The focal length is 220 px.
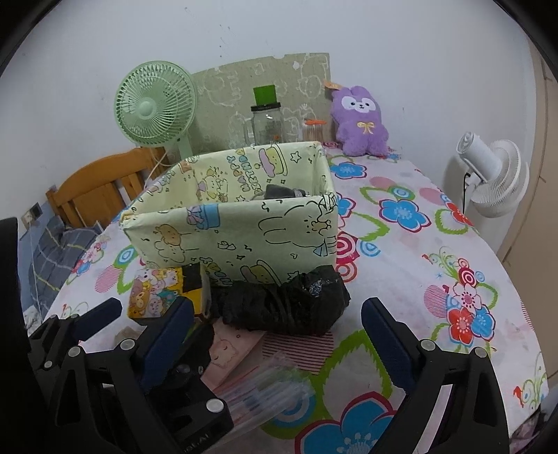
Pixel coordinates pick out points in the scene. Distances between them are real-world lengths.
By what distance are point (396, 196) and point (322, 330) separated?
0.264 m

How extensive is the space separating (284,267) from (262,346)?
0.231 feet

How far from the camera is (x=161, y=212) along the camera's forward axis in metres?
0.154

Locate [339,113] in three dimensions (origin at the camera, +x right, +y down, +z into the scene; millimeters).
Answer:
(157, -317, 460)

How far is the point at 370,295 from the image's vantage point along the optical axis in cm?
18.5

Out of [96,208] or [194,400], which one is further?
[96,208]

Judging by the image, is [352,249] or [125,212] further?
[352,249]

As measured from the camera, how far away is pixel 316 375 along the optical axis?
137mm

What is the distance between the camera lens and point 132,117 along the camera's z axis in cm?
34.6

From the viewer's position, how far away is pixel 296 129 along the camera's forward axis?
58.0cm

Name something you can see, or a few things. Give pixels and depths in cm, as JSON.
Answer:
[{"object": "desk", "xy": [401, 251], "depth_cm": 21.9}, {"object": "fabric box", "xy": [237, 227], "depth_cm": 15.7}, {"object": "black bag", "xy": [284, 304], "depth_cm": 16.0}]

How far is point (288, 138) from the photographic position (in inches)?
23.60

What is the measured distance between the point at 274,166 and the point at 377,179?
0.697ft

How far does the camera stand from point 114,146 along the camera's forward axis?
0.592 m

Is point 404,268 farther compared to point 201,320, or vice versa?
point 404,268

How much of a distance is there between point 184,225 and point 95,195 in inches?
37.25

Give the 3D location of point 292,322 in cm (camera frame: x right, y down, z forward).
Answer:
(1.1, 6.3, 15.5)

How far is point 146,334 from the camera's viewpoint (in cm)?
7.4
